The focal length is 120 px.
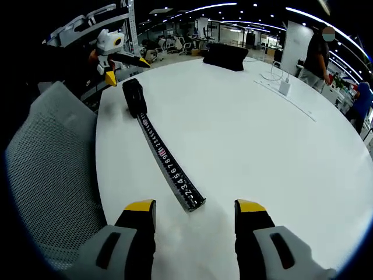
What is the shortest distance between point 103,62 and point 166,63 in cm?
378.0

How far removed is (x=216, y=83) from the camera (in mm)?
380

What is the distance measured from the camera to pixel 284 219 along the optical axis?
0.380ft

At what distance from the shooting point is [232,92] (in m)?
0.33

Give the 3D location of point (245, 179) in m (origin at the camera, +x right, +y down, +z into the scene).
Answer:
(0.080, 0.054, 0.167)

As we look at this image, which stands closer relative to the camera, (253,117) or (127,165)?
(127,165)

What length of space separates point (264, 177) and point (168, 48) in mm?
5470

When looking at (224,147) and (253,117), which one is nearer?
(224,147)

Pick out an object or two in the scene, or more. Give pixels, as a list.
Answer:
- grey mesh chair (53, 169)

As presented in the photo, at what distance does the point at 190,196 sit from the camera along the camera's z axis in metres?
0.14

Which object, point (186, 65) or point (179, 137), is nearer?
point (179, 137)

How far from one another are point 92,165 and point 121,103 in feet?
0.71

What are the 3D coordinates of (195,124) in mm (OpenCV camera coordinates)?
(9, -37, 247)

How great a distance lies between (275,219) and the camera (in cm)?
11.9

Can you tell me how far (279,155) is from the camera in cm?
18.8

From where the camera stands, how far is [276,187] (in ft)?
0.50

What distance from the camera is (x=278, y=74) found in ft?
1.74

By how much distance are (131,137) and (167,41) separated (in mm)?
5470
